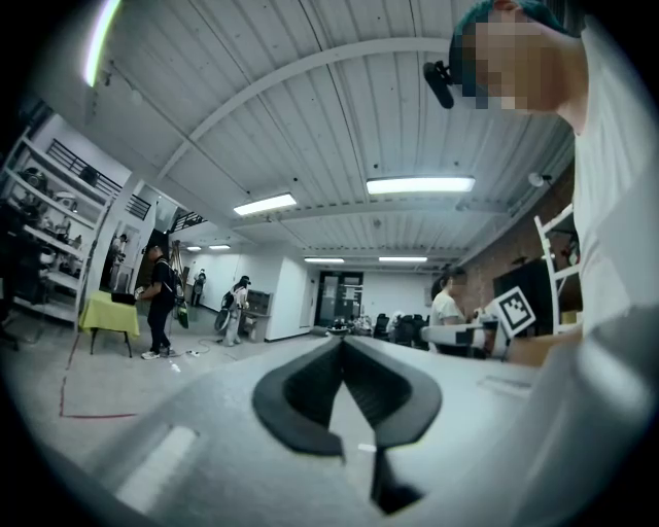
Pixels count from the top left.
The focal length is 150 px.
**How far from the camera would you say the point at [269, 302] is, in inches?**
About 162.7 in

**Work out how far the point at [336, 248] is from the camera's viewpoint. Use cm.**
About 493.9 cm

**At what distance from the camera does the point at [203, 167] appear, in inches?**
About 76.5 in

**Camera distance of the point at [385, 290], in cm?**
About 538.0 cm

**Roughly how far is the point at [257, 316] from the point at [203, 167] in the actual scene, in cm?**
About 356.4 cm

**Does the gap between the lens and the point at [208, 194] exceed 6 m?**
No

